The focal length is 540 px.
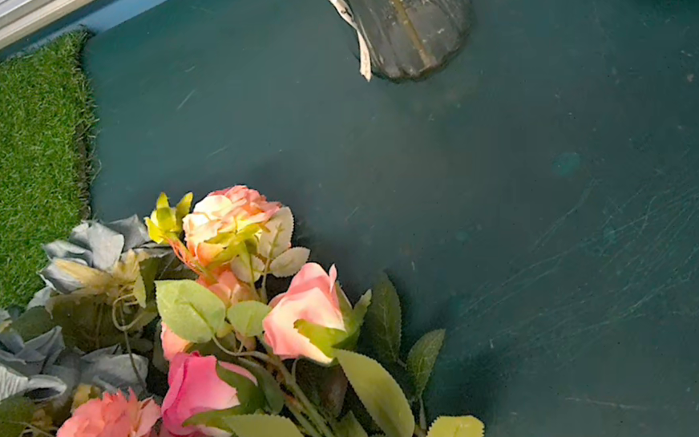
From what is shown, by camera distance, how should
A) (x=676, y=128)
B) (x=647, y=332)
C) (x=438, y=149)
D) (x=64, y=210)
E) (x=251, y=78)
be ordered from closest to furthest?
(x=647, y=332), (x=676, y=128), (x=438, y=149), (x=251, y=78), (x=64, y=210)

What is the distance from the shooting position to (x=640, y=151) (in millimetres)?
338

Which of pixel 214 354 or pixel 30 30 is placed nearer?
pixel 214 354

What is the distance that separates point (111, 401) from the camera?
0.342 meters

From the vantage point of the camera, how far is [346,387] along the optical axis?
36.7 cm

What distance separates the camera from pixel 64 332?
1.434 feet

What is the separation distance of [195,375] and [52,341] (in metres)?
0.128

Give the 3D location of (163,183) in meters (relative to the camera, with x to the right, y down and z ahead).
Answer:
(-0.169, -0.032, 0.532)

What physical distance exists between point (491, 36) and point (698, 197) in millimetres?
193

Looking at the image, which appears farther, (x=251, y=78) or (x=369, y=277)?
(x=251, y=78)

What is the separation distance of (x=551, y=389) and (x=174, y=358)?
0.796ft

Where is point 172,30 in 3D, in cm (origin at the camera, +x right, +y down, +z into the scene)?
(-18.5, -19.1, 60.5)

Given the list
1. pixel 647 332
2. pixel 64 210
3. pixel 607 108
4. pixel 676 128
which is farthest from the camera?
pixel 64 210

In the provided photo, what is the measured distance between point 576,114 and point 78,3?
1.603 ft

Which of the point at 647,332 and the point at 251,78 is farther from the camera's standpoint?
the point at 251,78

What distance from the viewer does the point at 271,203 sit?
46.7 centimetres

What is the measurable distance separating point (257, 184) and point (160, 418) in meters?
0.193

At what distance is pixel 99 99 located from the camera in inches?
24.41

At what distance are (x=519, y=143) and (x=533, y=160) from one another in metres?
0.017

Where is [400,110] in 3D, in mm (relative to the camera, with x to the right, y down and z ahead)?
(44, -84, 438)

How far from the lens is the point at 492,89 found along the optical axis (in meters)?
0.404

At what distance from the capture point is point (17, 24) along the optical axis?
0.585 meters

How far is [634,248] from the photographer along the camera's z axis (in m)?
0.322
